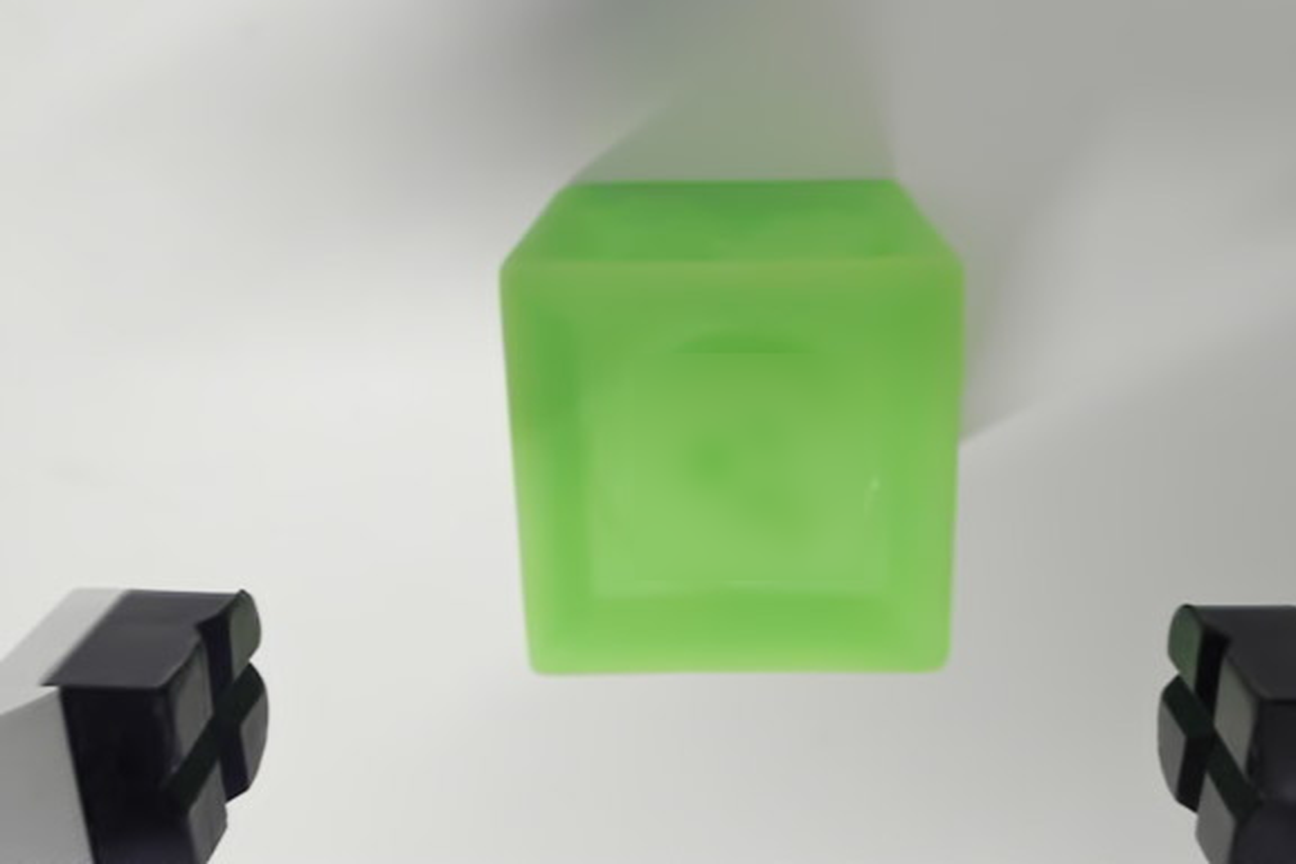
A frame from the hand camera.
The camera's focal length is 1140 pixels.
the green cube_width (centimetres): 5.3
